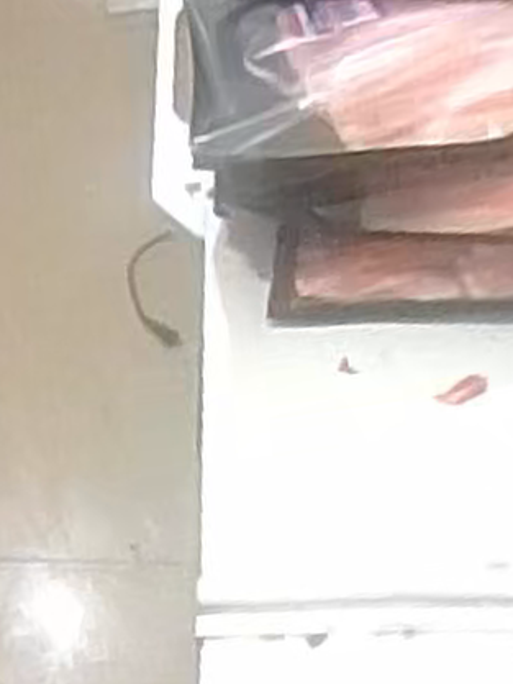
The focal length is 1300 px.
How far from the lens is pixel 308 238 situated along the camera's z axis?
2.379ft

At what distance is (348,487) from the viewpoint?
0.658 metres

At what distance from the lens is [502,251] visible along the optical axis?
720mm

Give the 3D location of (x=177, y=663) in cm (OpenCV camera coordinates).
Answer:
(-10.1, 41.4, 166.0)

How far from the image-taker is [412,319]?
0.721m

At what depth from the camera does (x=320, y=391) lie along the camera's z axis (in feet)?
2.281

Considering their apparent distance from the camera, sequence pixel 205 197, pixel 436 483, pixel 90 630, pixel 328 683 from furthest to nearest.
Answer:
pixel 90 630 > pixel 205 197 > pixel 436 483 > pixel 328 683

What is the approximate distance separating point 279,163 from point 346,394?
130mm

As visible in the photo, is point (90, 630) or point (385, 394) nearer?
point (385, 394)

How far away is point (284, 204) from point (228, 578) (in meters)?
0.213

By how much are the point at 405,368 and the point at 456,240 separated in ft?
0.250

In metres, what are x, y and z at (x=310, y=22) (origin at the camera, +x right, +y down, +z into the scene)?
(0.031, -0.189, 0.785)

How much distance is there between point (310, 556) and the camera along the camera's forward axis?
63.3 cm

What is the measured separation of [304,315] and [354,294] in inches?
1.20

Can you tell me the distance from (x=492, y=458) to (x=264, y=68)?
0.874ft

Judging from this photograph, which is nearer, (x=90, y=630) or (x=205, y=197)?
(x=205, y=197)

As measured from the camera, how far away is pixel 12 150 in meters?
2.394

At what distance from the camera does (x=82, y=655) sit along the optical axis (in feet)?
5.495

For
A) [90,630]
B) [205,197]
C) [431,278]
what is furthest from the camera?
[90,630]

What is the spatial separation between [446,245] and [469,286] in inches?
1.02

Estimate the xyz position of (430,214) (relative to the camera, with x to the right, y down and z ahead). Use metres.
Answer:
(0.093, -0.069, 0.716)

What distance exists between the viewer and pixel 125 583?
1.739 meters

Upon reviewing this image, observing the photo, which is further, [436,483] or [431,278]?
[431,278]
